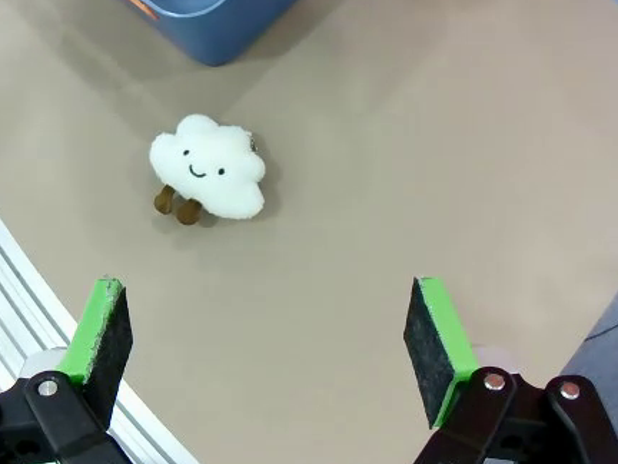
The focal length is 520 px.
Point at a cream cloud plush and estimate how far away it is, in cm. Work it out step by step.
Pixel: (208, 172)
Endpoints: (151, 146), (260, 181)
Size in pixels = √((260 − 151)² + (181 − 146)²) = 114 px
Physical size ≈ 9.6 cm
Distance from the camera = focal length × physical size / size in pixels = 520 × 9.6 / 114 = 43.8 cm
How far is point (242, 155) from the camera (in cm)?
40.7
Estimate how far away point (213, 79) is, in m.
0.469
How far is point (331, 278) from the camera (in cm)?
40.0
